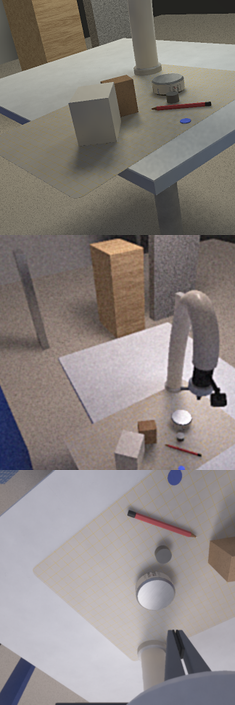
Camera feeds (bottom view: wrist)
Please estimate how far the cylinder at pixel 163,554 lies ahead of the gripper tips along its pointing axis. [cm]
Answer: 23.5cm
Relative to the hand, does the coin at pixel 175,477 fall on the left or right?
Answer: right
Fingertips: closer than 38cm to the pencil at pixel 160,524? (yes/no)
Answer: yes
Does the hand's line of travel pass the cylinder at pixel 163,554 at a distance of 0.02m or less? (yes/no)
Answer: no
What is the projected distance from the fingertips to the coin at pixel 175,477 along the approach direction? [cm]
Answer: 24.7cm
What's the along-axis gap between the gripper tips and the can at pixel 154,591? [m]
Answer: 0.224m
